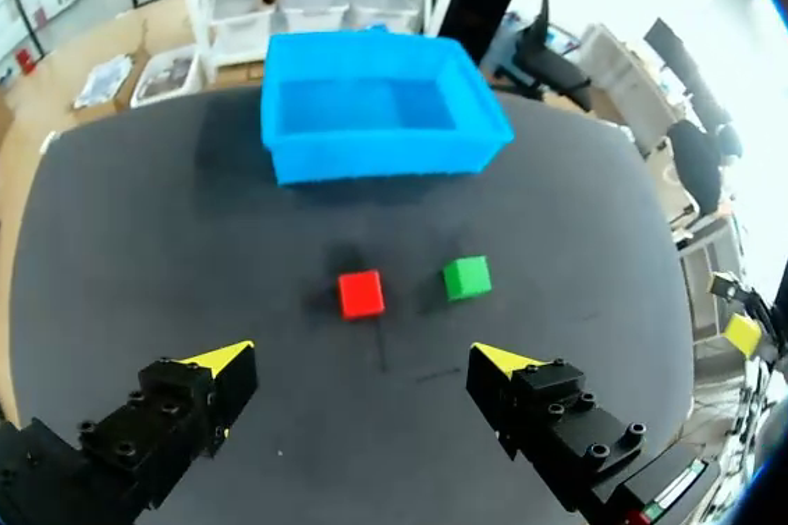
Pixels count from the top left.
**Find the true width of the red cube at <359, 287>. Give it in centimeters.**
The red cube at <359, 287>: about 3.1 centimeters.

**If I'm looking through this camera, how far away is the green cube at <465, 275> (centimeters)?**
Approximately 23.4 centimeters.

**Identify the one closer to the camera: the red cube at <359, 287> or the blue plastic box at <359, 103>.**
The nearer one is the red cube.

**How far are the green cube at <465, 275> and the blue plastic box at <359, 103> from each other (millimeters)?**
226 millimeters

